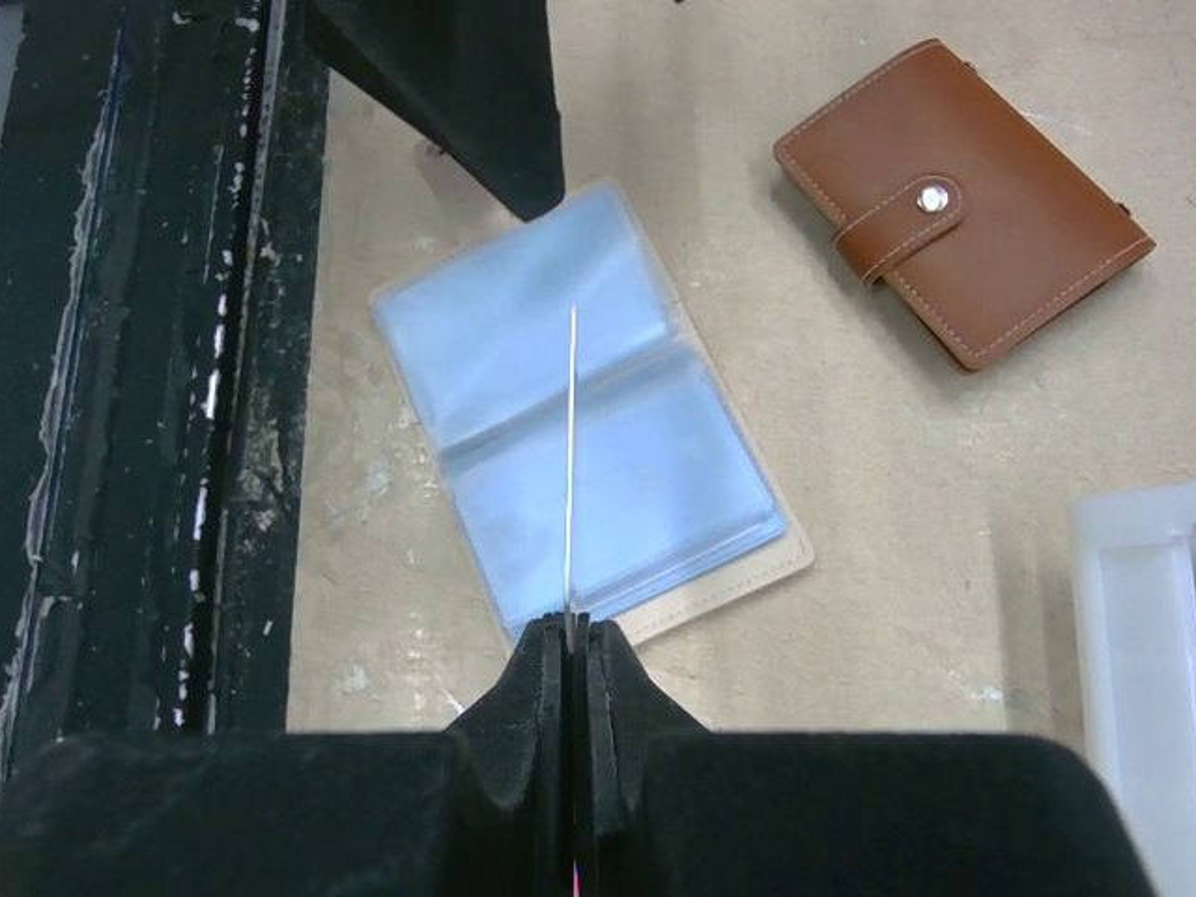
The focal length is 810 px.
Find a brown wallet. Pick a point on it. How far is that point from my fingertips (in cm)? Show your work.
Where the fingertips would meet: at (577, 603), depth: about 14.8 cm
Brown wallet: at (972, 219), depth: about 26.0 cm
Forward = object depth - fingertip depth = 26.0 - 14.8 = 11.2 cm
Right of the fingertips: about 12.6 cm
Down from the fingertips: about -10.4 cm
Straight-line distance = sqrt(forward^2 + right^2 + down^2) = sqrt(11.2^2 + 12.6^2 + (-10.4)^2) = 19.8 cm
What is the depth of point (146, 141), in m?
0.337
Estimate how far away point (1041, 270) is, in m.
0.253
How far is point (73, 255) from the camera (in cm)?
32.1
